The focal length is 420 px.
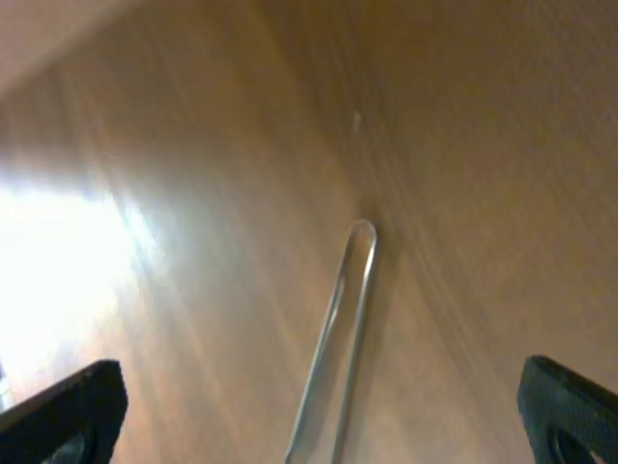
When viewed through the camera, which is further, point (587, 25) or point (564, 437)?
point (587, 25)

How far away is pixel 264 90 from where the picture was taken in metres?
0.373

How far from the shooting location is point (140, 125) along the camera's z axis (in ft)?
1.334

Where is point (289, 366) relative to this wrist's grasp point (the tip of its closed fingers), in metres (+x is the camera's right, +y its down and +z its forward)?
(-0.019, 0.074, 0.240)

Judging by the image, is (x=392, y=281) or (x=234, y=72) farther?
(x=234, y=72)

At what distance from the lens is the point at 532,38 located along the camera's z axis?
0.313 m

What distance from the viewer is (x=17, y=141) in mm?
449

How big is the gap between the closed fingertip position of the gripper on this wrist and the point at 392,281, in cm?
23.4

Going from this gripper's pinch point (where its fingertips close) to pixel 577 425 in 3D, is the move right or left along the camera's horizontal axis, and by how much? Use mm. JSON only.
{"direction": "right", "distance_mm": 46}

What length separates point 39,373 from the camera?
1.324 feet

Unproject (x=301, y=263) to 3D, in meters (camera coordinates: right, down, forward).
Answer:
(-0.005, 0.026, 0.343)

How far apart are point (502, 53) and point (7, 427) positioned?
0.363 meters

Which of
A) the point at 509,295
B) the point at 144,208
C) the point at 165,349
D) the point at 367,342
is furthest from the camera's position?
the point at 144,208

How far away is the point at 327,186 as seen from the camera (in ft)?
1.133

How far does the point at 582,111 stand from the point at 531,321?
15.8 cm

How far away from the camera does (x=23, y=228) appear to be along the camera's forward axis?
0.431 m

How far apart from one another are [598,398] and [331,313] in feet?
0.875

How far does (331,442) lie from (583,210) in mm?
253

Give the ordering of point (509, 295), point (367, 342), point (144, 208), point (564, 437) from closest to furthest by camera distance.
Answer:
point (564, 437) → point (509, 295) → point (367, 342) → point (144, 208)

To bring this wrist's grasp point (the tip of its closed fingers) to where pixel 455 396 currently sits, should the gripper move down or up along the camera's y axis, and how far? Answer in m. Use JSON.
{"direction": "down", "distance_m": 0.085}

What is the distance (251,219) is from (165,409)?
17.9cm

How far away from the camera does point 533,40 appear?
313 millimetres

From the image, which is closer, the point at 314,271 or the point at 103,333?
the point at 314,271

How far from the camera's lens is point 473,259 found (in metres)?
0.306

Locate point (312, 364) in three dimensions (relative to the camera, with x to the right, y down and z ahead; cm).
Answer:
(0.3, 10.4, 33.1)

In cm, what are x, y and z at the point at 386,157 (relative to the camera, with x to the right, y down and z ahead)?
(6.3, -5.9, 33.4)
